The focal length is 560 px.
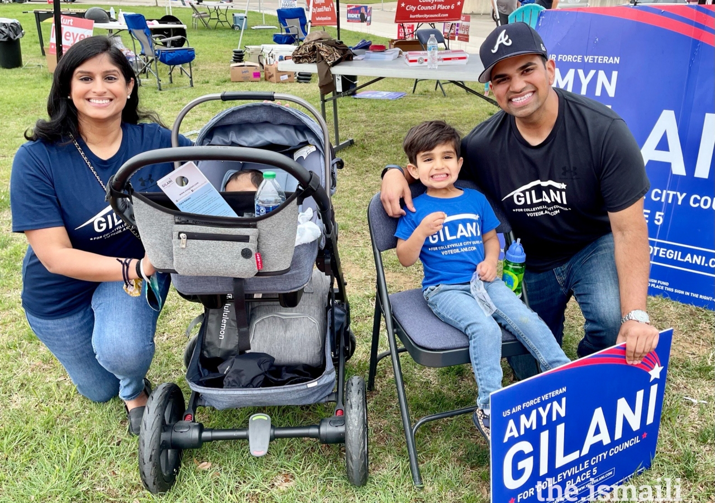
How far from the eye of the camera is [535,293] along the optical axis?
247 cm

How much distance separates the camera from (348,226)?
441cm

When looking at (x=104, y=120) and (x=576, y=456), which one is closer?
(x=576, y=456)

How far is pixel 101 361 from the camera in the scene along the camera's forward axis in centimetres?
219

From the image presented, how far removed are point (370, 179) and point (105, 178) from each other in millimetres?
3438

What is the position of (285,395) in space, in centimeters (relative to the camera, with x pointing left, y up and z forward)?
(25, -50, 194)

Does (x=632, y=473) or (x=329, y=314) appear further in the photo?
(x=329, y=314)

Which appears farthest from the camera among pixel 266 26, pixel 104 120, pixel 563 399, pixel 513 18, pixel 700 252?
pixel 266 26

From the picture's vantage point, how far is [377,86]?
9.99 meters

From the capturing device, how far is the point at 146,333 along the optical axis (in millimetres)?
2248

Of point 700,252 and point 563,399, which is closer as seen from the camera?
point 563,399

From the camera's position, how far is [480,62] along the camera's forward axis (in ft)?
18.8

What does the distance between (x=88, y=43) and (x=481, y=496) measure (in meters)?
2.23

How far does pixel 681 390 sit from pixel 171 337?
2.58 metres

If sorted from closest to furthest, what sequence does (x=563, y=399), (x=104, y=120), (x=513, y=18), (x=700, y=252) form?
(x=563, y=399) < (x=104, y=120) < (x=700, y=252) < (x=513, y=18)

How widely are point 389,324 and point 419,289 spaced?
0.36 m

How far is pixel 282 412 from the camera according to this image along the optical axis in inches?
96.7

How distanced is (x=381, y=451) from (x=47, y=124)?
182cm

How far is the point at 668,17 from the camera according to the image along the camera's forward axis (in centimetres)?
295

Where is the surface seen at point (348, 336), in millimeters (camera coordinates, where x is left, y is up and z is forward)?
(40, -368, 2424)

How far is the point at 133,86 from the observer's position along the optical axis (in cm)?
231

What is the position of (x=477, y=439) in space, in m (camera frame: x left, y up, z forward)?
(-0.50, -0.79, 2.33)

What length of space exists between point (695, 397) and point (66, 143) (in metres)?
2.88
